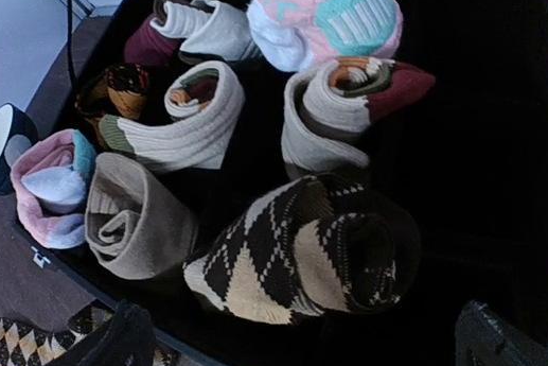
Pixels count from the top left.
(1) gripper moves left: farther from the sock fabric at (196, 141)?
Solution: Nope
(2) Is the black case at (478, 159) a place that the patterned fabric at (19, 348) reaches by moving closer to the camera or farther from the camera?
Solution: closer
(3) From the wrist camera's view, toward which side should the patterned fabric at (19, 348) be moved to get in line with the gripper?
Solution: right
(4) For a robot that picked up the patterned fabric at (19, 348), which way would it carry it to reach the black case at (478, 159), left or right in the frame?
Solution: right
